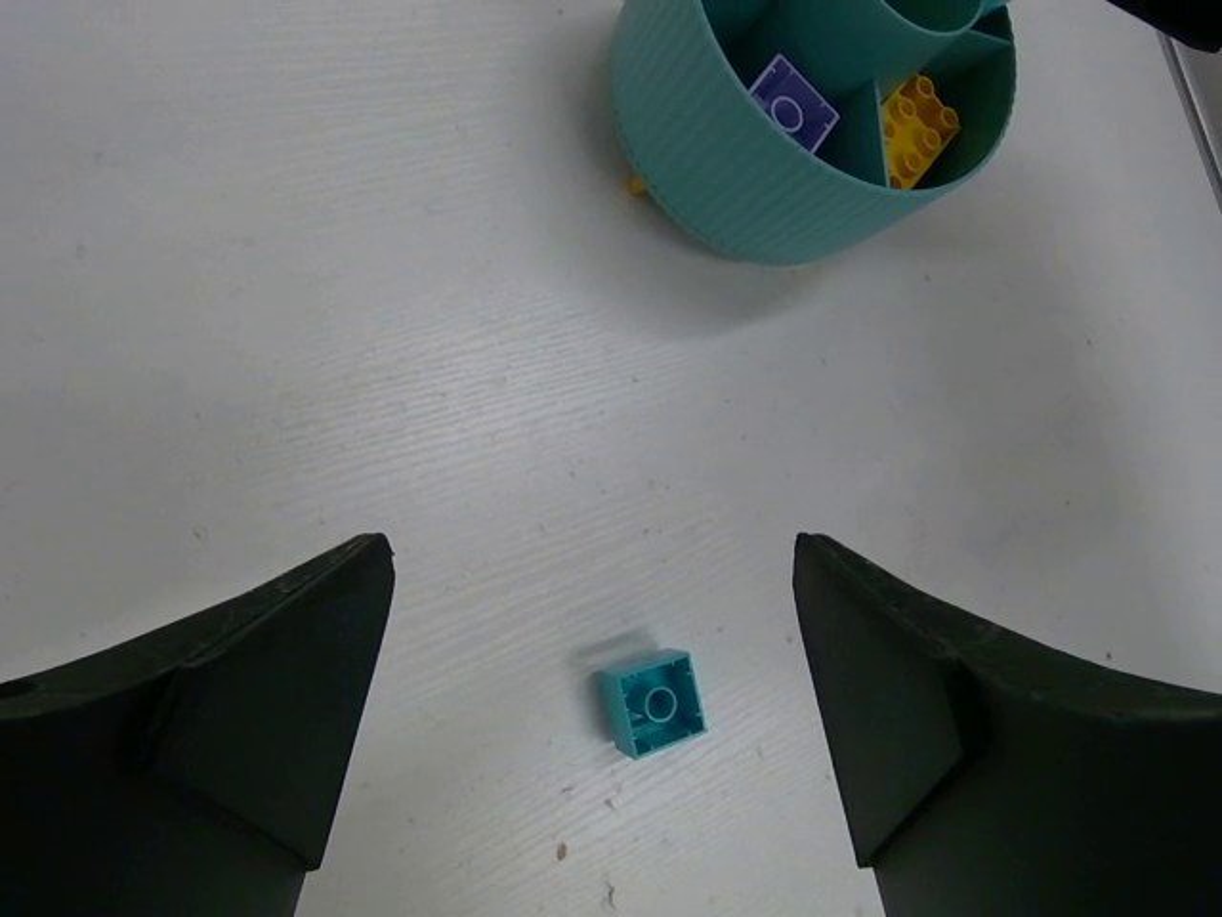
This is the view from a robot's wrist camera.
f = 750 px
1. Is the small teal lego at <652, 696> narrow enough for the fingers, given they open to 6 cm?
yes
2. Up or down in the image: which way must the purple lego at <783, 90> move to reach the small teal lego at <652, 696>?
down
